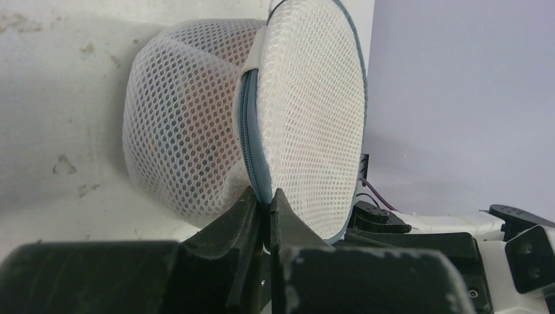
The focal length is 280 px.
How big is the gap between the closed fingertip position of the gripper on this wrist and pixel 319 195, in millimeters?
63

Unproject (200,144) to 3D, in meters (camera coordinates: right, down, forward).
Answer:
(-0.041, -0.009, 0.154)

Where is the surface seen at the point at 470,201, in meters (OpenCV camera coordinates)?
(0.455, 0.095, 0.655)

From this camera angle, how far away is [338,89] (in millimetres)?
208

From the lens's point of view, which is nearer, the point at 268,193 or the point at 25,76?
the point at 268,193

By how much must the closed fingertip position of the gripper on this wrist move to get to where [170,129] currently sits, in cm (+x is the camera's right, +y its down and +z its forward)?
(-5.4, -3.4, 0.9)

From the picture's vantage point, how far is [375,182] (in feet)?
2.527

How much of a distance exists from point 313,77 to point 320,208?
9.0cm

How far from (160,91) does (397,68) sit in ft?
2.112

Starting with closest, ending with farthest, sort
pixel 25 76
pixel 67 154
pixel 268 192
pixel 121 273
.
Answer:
pixel 121 273 < pixel 268 192 < pixel 25 76 < pixel 67 154

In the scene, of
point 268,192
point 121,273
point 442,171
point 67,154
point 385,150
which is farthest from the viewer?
point 385,150

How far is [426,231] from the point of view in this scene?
447mm

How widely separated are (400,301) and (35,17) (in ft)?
0.672

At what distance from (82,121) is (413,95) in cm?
67.4

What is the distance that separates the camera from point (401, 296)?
29mm

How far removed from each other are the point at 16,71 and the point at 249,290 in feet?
0.538

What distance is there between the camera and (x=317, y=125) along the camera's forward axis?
19.7 cm

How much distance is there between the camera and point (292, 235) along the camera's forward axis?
0.082 metres

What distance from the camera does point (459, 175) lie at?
0.654 m

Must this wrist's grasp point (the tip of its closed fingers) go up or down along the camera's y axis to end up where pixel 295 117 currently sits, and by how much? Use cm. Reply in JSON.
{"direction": "up", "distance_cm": 4.3}

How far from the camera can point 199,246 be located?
0.237ft

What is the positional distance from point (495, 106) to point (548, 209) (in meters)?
0.238

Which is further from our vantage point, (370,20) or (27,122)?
(370,20)

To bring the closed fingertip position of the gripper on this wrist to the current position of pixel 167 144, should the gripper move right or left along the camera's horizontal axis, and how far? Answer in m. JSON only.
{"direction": "left", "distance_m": 0.056}

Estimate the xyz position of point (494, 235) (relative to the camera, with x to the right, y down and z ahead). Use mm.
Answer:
(366, 125, 469)

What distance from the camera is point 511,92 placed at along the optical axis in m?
0.565

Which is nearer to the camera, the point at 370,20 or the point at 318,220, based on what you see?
the point at 318,220
